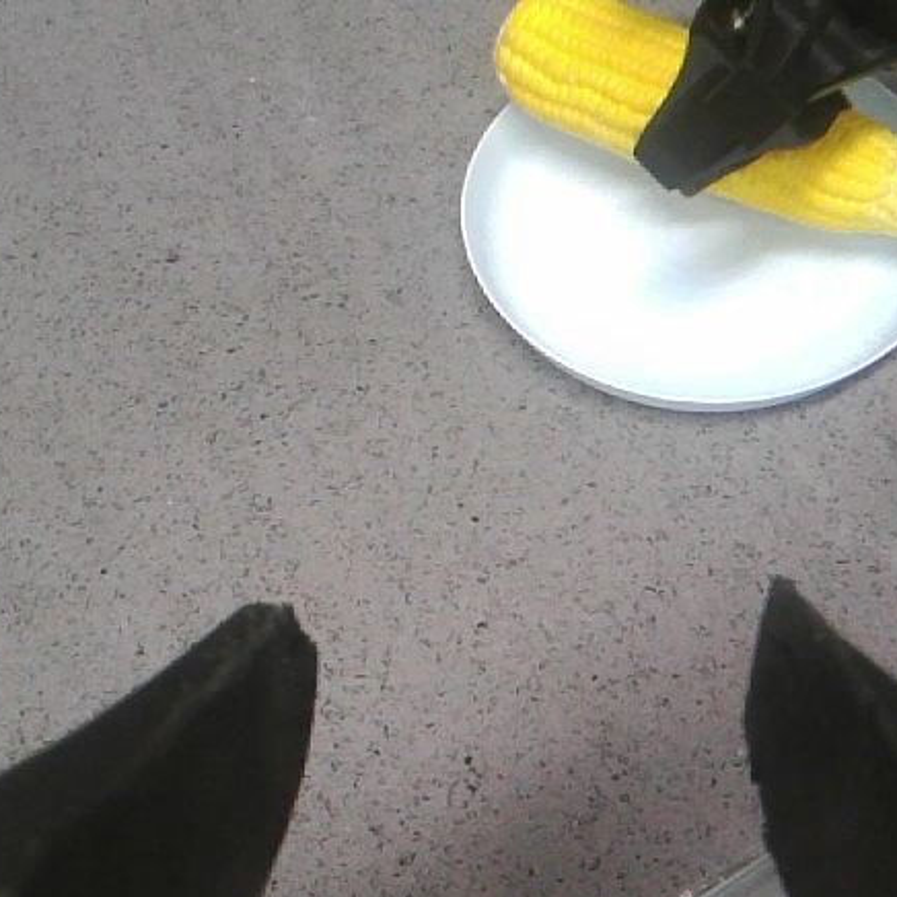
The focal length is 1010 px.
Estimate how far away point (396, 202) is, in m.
0.414
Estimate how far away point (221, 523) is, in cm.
34.4
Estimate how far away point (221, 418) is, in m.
0.365
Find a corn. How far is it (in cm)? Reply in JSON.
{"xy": [591, 66], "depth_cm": 36.0}
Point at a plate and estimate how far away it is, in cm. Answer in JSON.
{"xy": [704, 303], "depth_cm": 37.2}
